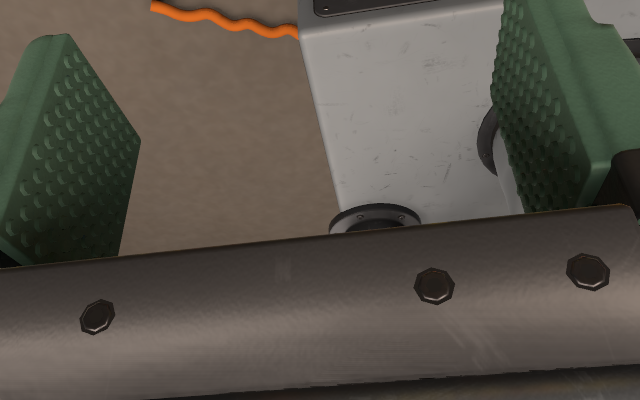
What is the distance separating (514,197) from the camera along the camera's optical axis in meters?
0.353

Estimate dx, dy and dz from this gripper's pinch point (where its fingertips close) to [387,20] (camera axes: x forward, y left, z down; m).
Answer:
(0.186, -0.046, -0.074)

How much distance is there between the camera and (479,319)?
6.1 cm

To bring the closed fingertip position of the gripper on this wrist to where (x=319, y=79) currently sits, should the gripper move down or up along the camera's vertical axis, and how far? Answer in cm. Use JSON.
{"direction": "up", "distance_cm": 4.7}

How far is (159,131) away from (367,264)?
67.76 inches

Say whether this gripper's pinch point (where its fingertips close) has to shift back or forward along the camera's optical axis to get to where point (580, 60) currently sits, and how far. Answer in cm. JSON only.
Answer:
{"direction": "back", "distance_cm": 3.9}

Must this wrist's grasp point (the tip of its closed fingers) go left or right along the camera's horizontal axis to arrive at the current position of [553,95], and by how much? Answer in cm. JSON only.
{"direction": "right", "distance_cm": 4.6}

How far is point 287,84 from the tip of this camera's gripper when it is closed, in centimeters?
144.6

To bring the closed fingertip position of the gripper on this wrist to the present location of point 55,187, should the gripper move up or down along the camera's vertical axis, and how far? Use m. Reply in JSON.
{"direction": "down", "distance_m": 0.030}

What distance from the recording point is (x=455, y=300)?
0.062 meters

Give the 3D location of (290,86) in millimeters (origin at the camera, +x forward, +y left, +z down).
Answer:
(1545, 87, -333)

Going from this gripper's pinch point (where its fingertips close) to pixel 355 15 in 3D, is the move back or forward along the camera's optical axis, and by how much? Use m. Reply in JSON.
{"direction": "forward", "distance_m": 0.191}

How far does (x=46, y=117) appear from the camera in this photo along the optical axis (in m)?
0.105

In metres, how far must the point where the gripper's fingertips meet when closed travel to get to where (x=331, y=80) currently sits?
0.227

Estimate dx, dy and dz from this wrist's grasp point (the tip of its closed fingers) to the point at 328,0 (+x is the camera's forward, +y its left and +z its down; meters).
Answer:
(0.201, -0.011, -0.092)

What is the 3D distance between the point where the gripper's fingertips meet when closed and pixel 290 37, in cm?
133.5

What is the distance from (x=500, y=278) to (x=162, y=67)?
5.018 ft

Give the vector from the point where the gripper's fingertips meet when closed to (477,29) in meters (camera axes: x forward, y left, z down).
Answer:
(0.191, -0.101, -0.070)

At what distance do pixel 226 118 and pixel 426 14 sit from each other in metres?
1.394

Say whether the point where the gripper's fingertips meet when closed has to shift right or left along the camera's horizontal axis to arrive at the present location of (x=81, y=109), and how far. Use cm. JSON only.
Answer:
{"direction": "left", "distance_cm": 4.8}
